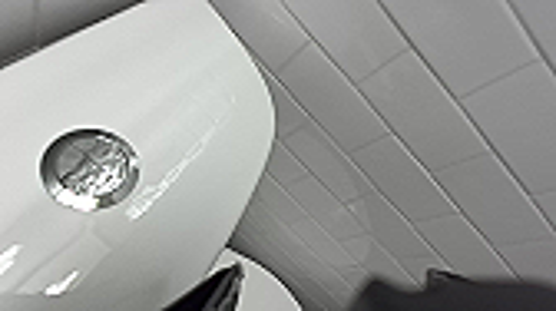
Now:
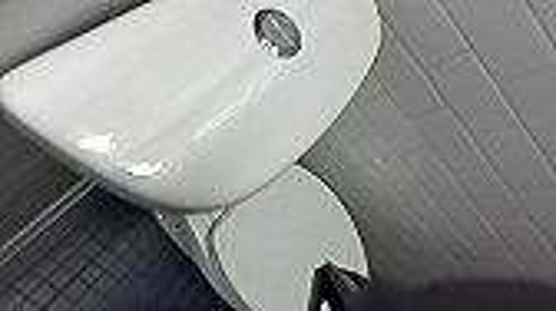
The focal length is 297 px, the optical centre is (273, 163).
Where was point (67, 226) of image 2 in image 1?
out of view
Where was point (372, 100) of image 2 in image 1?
[298, 183]
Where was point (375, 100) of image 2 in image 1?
[301, 183]
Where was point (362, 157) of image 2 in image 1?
[298, 239]
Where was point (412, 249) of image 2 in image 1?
out of view
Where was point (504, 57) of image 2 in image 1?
[429, 144]
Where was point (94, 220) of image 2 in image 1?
out of view
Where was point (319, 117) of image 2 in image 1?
[181, 268]
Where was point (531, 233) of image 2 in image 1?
out of view
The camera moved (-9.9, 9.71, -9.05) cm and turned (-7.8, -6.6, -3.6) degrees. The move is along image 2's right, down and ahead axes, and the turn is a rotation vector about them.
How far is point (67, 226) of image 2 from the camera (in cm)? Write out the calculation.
In image 1: out of view, so can't triangulate
Estimated depth ~ 86.3 cm
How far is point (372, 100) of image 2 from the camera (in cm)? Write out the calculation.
In image 1: (298, 183)
Lens distortion: small
Corrected for the turn = (298, 183) rotated by (7.8, 6.6, 3.6) degrees = (333, 145)
Parallax in y = 145 - 100 = 45 px
Pixels from centre = 145 - 163 = -18 px
Depth = (focal length * move down - pixels from centre * move ahead) / parallax = (297 * 9.71 - (-18) * (-9.05)) / 45 = (2883.87 - 162.9) / 45 = 2720.97 / 45 = 60.5 cm
